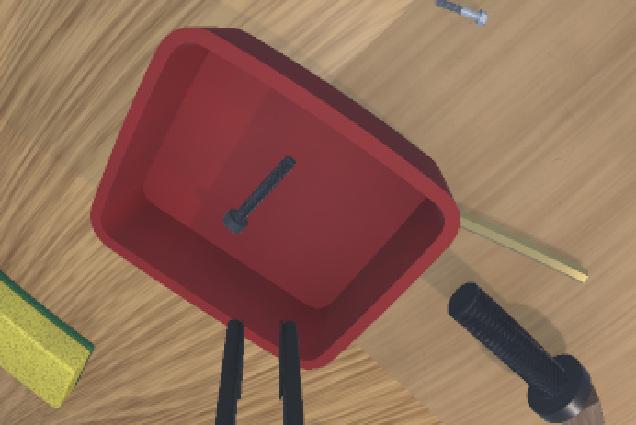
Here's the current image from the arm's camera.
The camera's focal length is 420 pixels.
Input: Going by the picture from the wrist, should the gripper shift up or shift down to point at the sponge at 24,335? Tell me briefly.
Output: Down in the wrist-cam view.
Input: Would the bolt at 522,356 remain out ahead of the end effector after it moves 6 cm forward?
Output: nope
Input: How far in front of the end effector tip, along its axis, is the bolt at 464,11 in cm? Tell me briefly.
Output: Looks like 6.6 cm.
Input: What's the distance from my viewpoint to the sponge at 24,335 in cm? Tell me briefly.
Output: Approximately 25.8 cm.
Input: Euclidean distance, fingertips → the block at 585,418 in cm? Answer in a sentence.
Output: That's about 23.0 cm.
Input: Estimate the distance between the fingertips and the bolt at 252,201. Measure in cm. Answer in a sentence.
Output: The bolt at 252,201 is 8.0 cm away.
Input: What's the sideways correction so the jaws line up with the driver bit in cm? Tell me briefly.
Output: Probably 11.9 cm to the right.
